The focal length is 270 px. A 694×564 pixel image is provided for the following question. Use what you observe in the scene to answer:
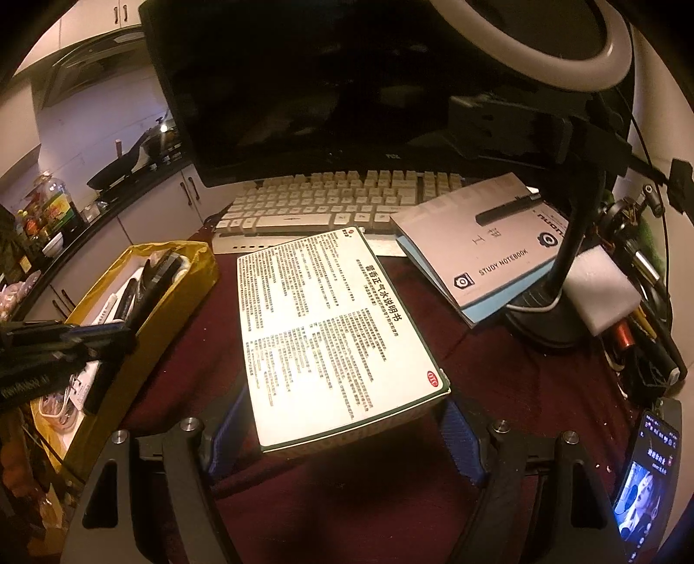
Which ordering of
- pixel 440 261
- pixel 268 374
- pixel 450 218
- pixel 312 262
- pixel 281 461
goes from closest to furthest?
pixel 268 374, pixel 312 262, pixel 281 461, pixel 440 261, pixel 450 218

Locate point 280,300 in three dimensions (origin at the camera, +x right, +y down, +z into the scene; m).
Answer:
(-0.026, 0.001, 0.110)

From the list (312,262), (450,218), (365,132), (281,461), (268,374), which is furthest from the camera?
(365,132)

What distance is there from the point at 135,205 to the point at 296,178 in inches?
34.91

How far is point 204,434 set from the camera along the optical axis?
68 millimetres

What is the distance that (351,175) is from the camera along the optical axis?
0.35 metres

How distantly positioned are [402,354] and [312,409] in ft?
0.12

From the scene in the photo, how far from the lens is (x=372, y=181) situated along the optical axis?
1.108 feet

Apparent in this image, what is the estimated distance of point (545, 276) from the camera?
0.20m

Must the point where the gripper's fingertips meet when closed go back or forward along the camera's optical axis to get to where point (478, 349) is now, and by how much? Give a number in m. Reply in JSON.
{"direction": "forward", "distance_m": 0.059}

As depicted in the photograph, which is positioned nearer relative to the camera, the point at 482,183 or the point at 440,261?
the point at 440,261

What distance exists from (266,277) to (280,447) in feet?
0.24

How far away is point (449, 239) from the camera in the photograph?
0.24m

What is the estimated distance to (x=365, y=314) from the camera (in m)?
0.10

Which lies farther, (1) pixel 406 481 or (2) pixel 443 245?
(2) pixel 443 245

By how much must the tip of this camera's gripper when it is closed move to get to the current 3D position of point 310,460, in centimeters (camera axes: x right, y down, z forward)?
(-2.2, 6.8, 2.0)

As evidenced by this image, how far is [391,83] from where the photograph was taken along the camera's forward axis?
24.3cm

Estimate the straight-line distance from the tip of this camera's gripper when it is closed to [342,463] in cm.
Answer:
7.0

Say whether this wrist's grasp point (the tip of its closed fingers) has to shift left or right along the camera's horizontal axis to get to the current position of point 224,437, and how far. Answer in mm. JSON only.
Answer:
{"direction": "left", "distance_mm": 39}

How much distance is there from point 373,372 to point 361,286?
38mm

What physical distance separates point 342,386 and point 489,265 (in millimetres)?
193

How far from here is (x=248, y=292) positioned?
0.379 feet

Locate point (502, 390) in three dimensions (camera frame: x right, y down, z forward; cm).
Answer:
(11.5, 6.6, 16.0)

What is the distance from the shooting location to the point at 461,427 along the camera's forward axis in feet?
0.25

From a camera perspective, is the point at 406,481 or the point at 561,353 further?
the point at 561,353

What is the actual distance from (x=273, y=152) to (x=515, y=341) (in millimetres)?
403

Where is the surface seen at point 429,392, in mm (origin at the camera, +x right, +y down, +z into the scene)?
(29, 31, 82)
